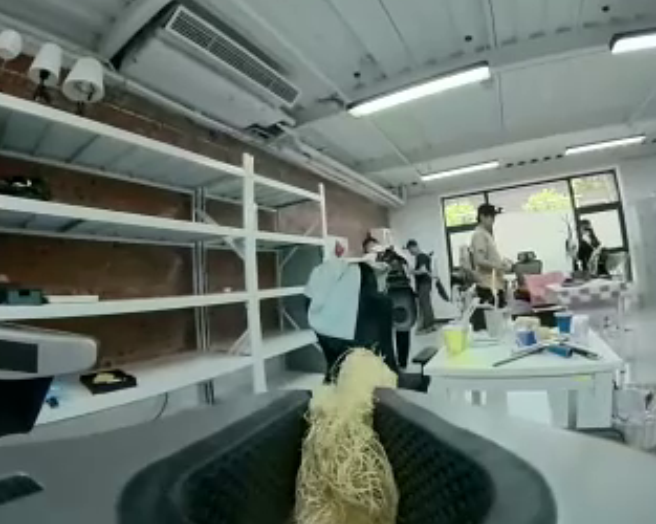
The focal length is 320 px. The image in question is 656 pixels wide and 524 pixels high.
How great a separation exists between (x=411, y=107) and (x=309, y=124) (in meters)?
1.185

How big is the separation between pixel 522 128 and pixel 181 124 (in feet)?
13.611

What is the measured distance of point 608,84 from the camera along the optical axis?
240.6cm

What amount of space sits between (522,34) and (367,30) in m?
1.318

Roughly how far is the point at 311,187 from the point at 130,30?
2.758 metres

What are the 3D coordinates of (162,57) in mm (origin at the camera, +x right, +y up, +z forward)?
(-1125, 1338, 1727)

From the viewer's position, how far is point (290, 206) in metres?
3.561

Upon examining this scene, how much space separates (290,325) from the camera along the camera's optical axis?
3160mm

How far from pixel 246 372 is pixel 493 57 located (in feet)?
11.285

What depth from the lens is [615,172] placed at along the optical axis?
3.909 meters

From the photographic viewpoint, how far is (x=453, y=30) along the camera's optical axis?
199.7cm

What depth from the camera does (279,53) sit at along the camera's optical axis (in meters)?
2.265

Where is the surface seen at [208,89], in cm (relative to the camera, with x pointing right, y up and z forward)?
(-94.2, 132.3, 216.0)

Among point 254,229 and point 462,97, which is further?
point 462,97

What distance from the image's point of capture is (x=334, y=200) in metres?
4.572

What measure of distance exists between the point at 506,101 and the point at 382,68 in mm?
1631

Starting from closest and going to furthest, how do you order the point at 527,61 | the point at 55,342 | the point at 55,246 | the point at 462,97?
the point at 55,342
the point at 55,246
the point at 527,61
the point at 462,97

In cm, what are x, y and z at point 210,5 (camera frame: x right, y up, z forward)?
(-82.1, 171.8, 168.0)

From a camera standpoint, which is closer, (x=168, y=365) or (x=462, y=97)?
(x=168, y=365)

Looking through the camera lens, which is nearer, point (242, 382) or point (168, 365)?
point (168, 365)

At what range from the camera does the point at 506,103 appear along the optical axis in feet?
10.040

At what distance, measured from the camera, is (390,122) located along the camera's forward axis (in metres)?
3.572

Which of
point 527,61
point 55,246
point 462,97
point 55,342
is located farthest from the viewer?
point 462,97
